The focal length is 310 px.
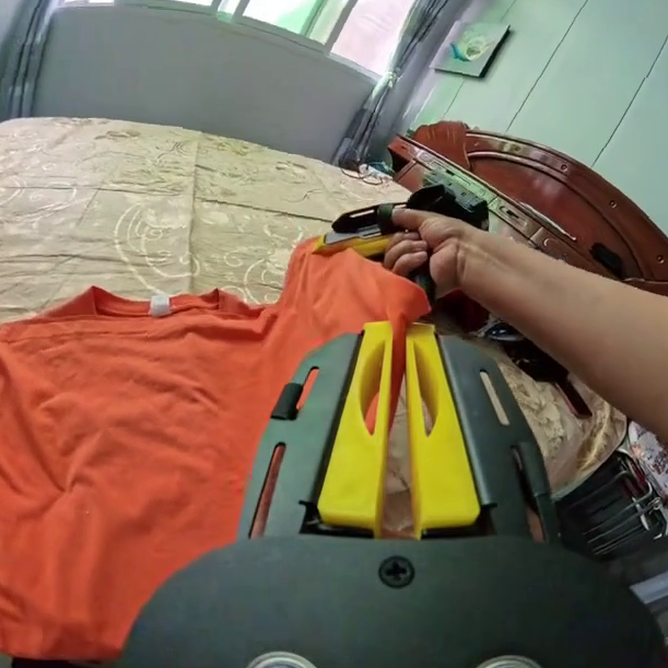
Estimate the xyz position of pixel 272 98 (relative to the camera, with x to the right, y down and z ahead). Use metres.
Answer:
(-0.568, -1.810, 2.017)

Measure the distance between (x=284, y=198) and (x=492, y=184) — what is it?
46.60 inches

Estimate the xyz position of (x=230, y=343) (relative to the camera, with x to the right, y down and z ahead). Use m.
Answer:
(-0.184, 0.017, 0.539)

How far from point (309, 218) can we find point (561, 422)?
1066mm

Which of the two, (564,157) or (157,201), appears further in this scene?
(564,157)

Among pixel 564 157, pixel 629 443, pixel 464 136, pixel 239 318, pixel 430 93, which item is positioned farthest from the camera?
pixel 430 93

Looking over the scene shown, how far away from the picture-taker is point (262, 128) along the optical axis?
2.154 m

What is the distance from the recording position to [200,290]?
0.622m

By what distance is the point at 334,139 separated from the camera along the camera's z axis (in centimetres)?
240.9

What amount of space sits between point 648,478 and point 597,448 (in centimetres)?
27.3

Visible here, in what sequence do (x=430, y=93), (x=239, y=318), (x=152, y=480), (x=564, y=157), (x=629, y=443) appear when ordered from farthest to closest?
(x=430, y=93) → (x=564, y=157) → (x=629, y=443) → (x=239, y=318) → (x=152, y=480)

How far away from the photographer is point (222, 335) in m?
0.543

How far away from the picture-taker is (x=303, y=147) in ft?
7.777

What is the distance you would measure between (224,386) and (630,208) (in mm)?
1589

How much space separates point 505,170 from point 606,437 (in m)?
1.472

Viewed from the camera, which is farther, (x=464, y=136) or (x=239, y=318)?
(x=464, y=136)

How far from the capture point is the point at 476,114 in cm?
165.9

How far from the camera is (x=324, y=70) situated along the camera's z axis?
6.475 feet

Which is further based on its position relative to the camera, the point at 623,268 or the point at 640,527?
the point at 623,268

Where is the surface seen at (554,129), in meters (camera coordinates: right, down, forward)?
(1.161, -1.162, 1.184)

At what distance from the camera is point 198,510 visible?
31.8 centimetres

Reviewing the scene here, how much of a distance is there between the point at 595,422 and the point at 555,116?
163.9 cm

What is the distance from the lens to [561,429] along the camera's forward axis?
2.224 feet
